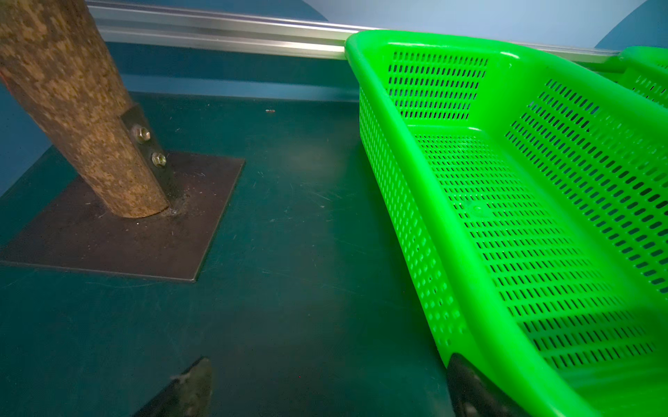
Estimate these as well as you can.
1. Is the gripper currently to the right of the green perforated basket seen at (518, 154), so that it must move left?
no
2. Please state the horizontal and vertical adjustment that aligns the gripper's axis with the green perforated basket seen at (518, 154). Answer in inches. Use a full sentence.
To center the green perforated basket seen at (518, 154) on the tool axis, the gripper moves 9.7 in right and 1.0 in up.
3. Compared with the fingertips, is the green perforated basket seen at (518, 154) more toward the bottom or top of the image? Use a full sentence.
The green perforated basket seen at (518, 154) is closer to the top edge than the fingertips.
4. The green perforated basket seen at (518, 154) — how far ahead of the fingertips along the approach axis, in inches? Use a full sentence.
The forward distance from the fingertips along the gripper's axis to the green perforated basket seen at (518, 154) is 9.7 in.
